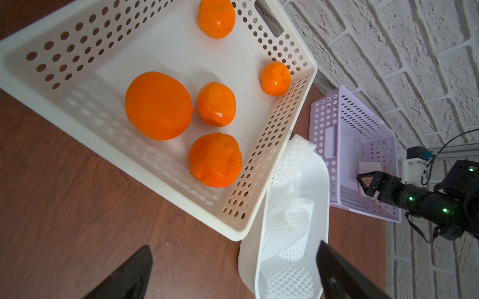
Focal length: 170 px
1. On which side, left or right, of the fingers is the fruit at (217, 17)?
Left
2. Checking: how far is the fruit at (217, 17) from my camera right now in cm?
26.5 centimeters
3. which closer to fingertip, the orange at (158, 105) or the white basket at (128, 37)
The orange
4. Where is the fruit at (217, 17) vertically relative to where my hand is pointing, in the wrist camera image in cm?
14.9 centimeters up
